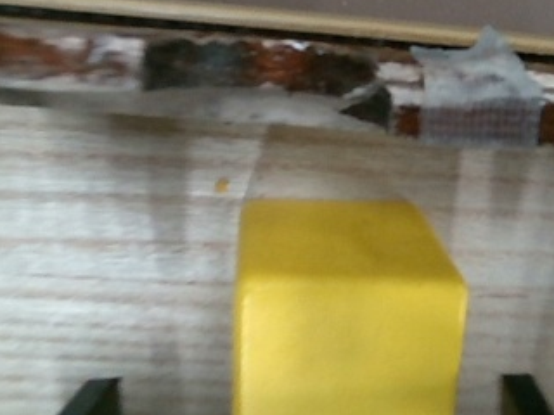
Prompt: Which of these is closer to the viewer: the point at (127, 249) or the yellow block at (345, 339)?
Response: The yellow block at (345, 339)

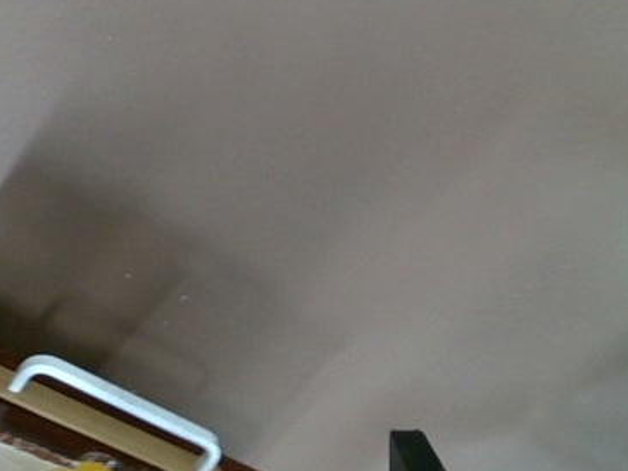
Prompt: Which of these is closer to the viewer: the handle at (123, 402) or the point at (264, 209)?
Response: The handle at (123, 402)

